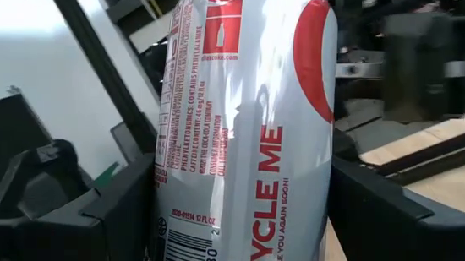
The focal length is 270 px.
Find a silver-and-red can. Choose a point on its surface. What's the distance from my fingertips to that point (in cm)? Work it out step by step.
Where the fingertips would meet: at (245, 164), depth ~ 10.9 cm
Silver-and-red can: at (251, 117), depth ~ 7.6 cm
Forward = object depth - fingertip depth = 7.6 - 10.9 = -3.3 cm
Right of the fingertips ~ -0.1 cm
Down from the fingertips ~ -1.9 cm
Total distance = sqrt(forward**2 + right**2 + down**2) = sqrt((-3.3)**2 + (-0.1)**2 + (-1.9)**2) = 3.8 cm
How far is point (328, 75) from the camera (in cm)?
8.5
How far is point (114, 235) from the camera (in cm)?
6.8
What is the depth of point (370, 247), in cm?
7.5
